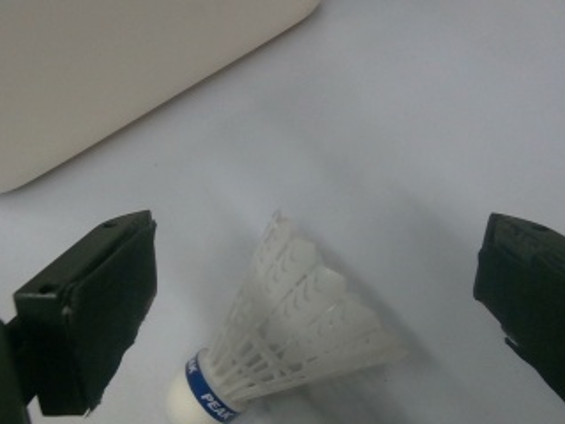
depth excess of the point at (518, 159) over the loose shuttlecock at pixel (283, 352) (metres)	0.069
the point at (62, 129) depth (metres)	0.178
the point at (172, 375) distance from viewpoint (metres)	0.154
